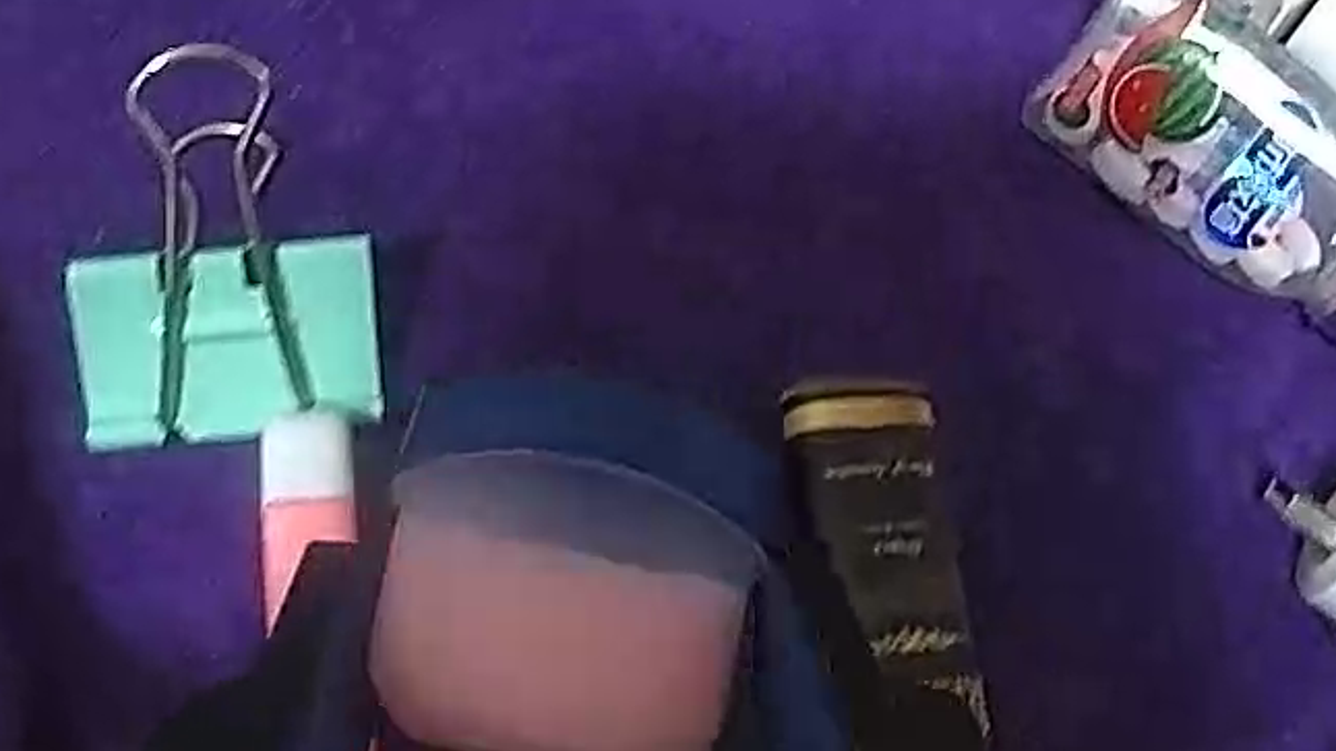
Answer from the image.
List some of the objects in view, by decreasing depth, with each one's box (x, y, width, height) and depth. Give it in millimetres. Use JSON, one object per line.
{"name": "black tube", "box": [782, 381, 207, 353], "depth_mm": 173}
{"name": "mint green binder clip", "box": [64, 43, 321, 410], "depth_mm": 163}

